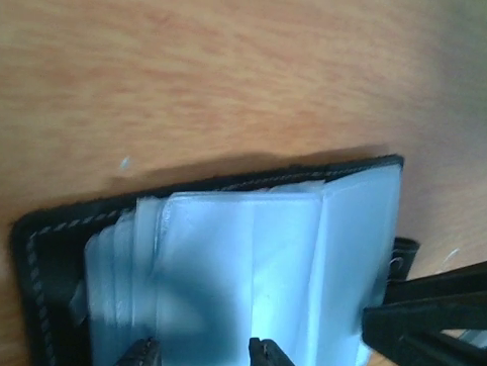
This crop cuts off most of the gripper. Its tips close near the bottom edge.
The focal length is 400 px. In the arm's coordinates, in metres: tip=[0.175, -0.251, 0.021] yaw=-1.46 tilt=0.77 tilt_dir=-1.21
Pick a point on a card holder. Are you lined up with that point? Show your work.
Card holder: pixel (49, 239)
Where the gripper would land if lowered vertically: (197, 356)
Gap right in the image ~ -0.028 m
Gap up in the image ~ 0.034 m
Image right, in the arm's axes = (cos(yaw), sin(yaw)) = (cos(-1.46), sin(-1.46)) = (0.111, -0.994)
Image up, in the arm's axes = (-sin(yaw), cos(yaw)) = (0.994, 0.111)
Move = gap right * image right + gap up * image up = -0.028 * (0.111, -0.994) + 0.034 * (0.994, 0.111) = (0.031, 0.032) m
Target = tip + move = (0.175, -0.251) + (0.031, 0.032) = (0.206, -0.219) m
Distance to move = sqrt(0.031**2 + 0.032**2) = 0.045 m
Lined up (within 0.02 m)? 0.045 >= 0.02, so no
